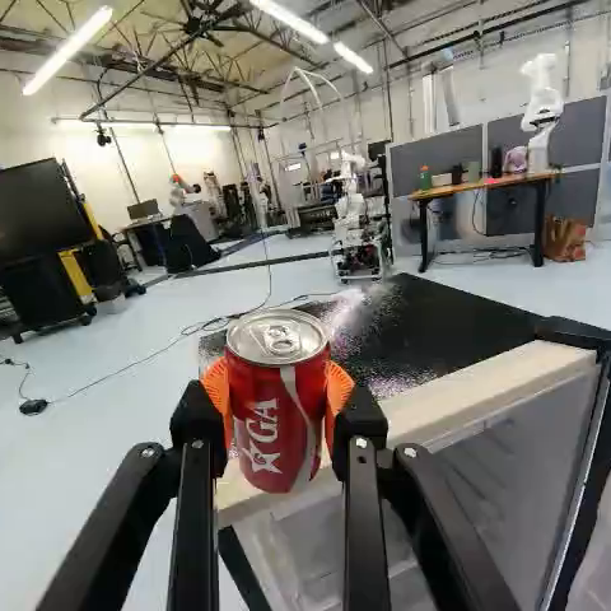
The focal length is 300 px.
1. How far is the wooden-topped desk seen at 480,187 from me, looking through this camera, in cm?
243.1 cm
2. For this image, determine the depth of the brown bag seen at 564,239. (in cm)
237.4 cm
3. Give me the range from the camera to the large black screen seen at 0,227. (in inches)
118.5 in
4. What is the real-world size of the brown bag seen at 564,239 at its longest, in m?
0.357 m
